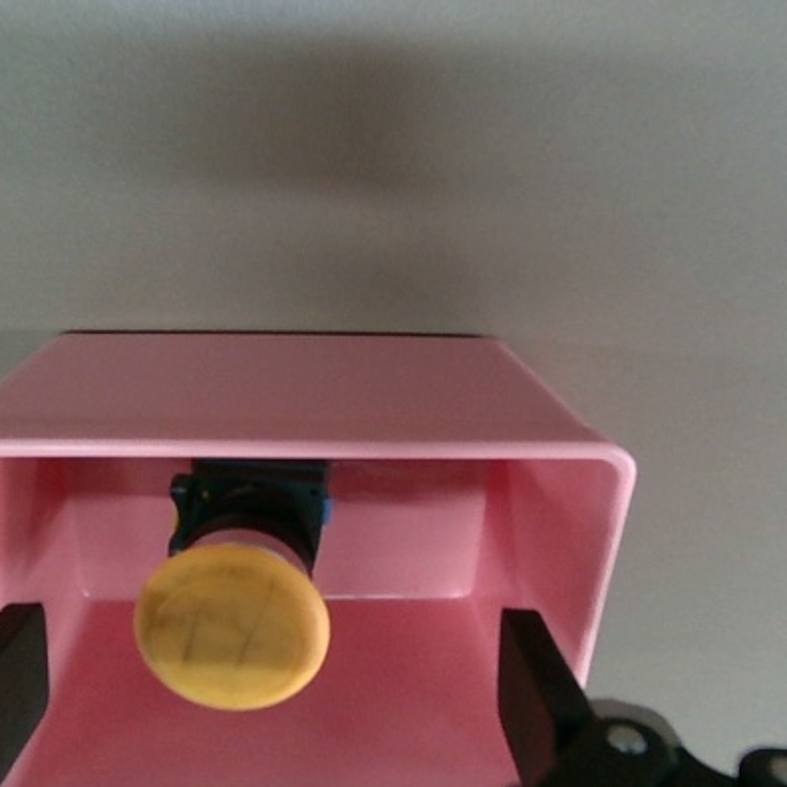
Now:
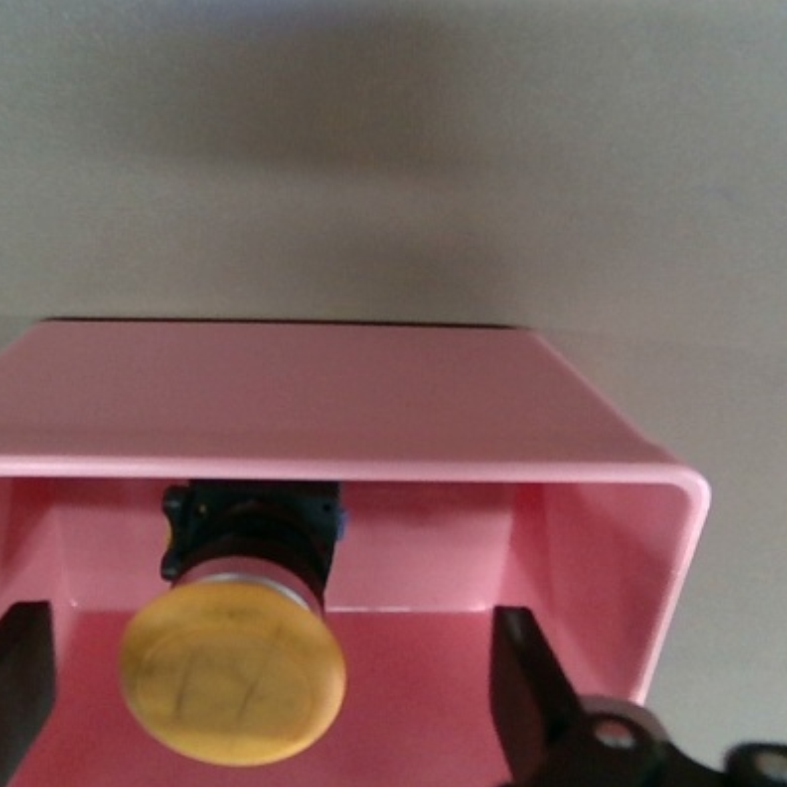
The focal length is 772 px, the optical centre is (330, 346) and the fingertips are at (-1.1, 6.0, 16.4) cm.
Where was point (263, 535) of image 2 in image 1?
[258, 513]
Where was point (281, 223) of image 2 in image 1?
[273, 245]
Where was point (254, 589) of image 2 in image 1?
[251, 551]
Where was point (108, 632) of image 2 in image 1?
[116, 620]
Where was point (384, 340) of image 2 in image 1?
[365, 347]
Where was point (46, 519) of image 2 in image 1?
[63, 512]
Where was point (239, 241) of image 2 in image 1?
[236, 261]
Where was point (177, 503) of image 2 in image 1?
[183, 489]
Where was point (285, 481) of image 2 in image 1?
[279, 461]
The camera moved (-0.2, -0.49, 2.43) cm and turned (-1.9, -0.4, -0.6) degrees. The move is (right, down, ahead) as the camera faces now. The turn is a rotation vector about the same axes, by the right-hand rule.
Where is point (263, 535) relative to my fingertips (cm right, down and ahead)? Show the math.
In image 1: (258, 513)
Lens distortion: small
Without the rotation = (258, 513) rotated by (1.9, 0.4, 0.6) degrees = (262, 486)
Shift in y = 486 − 535 = -49 px
Pixels from centre = 486 − 346 = 140 px
Depth = (focal length × move down − pixels from centre × move ahead) ÷ shift = (772 × (-0.49) − 140 × 2.43) ÷ (-49) = (-378.28 − 340.2) ÷ (-49) = -718.48 ÷ (-49) = 14.7 cm
Right of the camera = (x − centre x) × depth ÷ focal length = (263 − 330) × 14.7 ÷ 772 = -1.3 cm
Down from the camera = (y − centre y) × depth ÷ focal length = (535 − 346) × 14.7 ÷ 772 = 3.6 cm
From the fingertips = (right, down, depth) − fingertips = (-1.3, 3.6, 14.7) − (-1.1, 6.0, 16.4) = (-0.2, -2.4, -1.7) cm
Between the fingers? no
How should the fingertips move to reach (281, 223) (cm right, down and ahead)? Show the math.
In image 1: (273, 245)
Lens distortion: small
Without the rotation = (273, 245) rotated by (1.9, 0.4, 0.6) degrees = (279, 218)
Shift in y = 218 − 223 = -5 px, too small to triangulate
Estimated depth ≈ 17.8 cm
Right of the camera = (x − centre x) × depth ÷ focal length = (281 − 330) × 17.8 ÷ 772 = -1.1 cm
Down from the camera = (y − centre y) × depth ÷ focal length = (223 − 346) × 17.8 ÷ 772 = -2.8 cm
From the fingertips = (right, down, depth) − fingertips = (-1.1, -2.8, 17.8) − (-1.1, 6.0, 16.4) = (0.0, -8.8, 1.4) cm
Between the fingers? no
